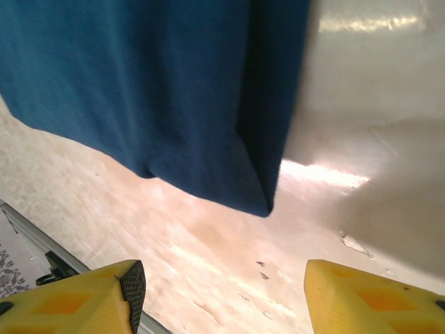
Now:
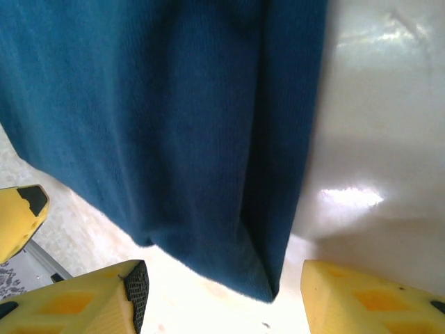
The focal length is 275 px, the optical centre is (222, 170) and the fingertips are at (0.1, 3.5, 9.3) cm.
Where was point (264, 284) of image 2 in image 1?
[260, 196]
